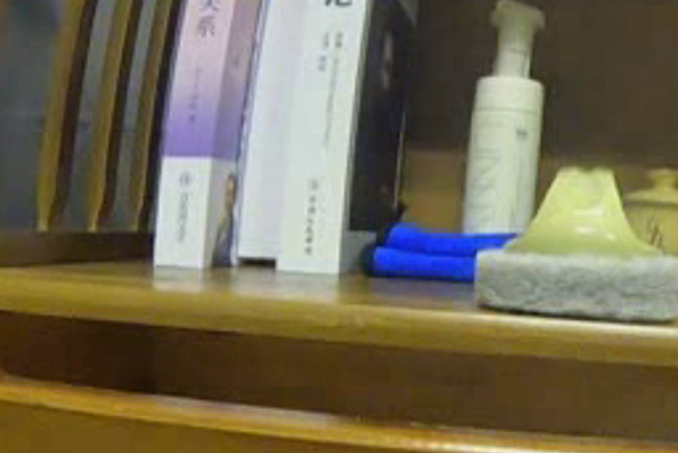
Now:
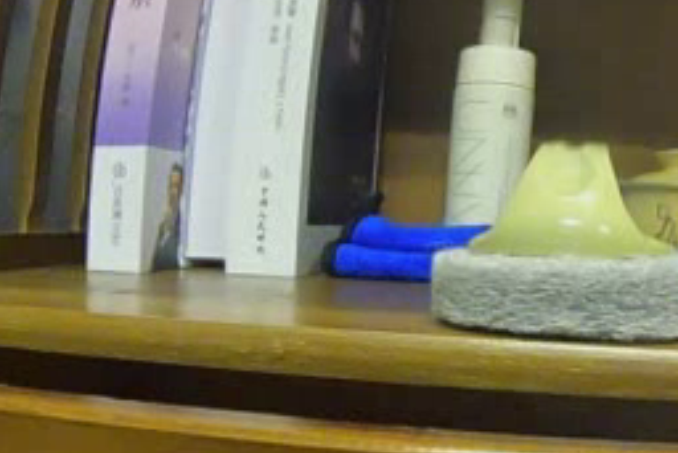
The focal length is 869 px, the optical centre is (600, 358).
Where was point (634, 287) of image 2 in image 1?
[633, 280]
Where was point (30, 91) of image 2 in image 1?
[103, 104]
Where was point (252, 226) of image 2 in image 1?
[302, 230]
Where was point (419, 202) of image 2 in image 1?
[438, 212]
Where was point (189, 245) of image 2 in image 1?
[241, 246]
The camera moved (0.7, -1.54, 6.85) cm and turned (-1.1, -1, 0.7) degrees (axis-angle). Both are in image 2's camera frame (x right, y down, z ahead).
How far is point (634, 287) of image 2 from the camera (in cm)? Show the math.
Match in image 1: (633, 280)
Lens distortion: too large to triangulate
Estimated depth: about 21.9 cm
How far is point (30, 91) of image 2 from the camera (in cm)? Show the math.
Match in image 1: (103, 104)
Lens distortion: too large to triangulate
Estimated depth: about 33.4 cm
